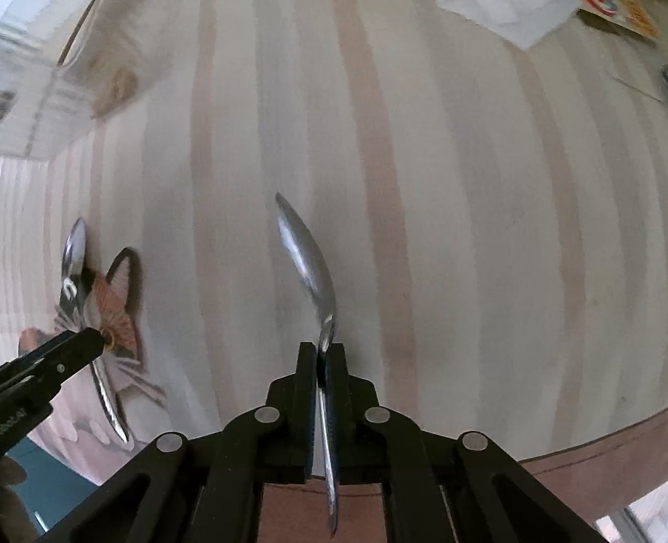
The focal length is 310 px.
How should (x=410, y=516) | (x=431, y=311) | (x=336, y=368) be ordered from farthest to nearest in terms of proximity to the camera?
(x=431, y=311), (x=336, y=368), (x=410, y=516)

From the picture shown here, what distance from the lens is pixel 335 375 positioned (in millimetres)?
91

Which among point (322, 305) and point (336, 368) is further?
point (322, 305)

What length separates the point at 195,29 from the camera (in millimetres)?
139

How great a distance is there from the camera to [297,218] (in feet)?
0.42

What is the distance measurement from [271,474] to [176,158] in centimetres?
14.8

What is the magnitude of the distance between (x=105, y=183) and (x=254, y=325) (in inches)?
5.34

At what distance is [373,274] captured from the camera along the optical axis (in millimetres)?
121

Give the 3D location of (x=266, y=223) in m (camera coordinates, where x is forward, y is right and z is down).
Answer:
(0.130, -0.029, -0.020)

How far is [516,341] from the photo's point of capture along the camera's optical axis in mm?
109

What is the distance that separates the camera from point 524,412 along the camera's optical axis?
107 millimetres

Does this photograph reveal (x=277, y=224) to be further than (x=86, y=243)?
No

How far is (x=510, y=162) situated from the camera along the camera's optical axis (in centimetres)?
10.8

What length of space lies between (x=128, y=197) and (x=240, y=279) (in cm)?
8.9

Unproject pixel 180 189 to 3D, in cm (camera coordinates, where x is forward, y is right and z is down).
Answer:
(14.0, -7.6, -4.1)

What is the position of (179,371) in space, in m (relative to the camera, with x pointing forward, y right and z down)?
(0.141, -0.078, 0.051)

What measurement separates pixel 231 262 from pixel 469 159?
0.359ft

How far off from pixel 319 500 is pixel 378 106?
186 mm

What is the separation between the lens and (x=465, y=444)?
0.202 feet

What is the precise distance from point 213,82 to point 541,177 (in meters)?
0.16

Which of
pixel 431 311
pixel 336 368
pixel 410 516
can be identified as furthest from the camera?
pixel 431 311

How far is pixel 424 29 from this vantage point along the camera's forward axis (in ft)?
0.37
